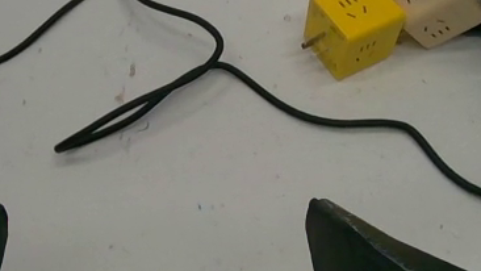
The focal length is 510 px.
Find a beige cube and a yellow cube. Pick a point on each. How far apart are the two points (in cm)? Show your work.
Beige cube: at (442, 9), depth ≈ 43.5 cm
Yellow cube: at (354, 21), depth ≈ 42.8 cm
Offset in the image plane ≈ 7.9 cm
Depth offset = 43.5 - 42.8 = 0.7 cm
Straight-line distance = √(offset in the image plane² + depth offset²) = √(7.9² + 0.7²) = 7.9 cm
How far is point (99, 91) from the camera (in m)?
0.49
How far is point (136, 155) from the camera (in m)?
0.45
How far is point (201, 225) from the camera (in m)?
0.41
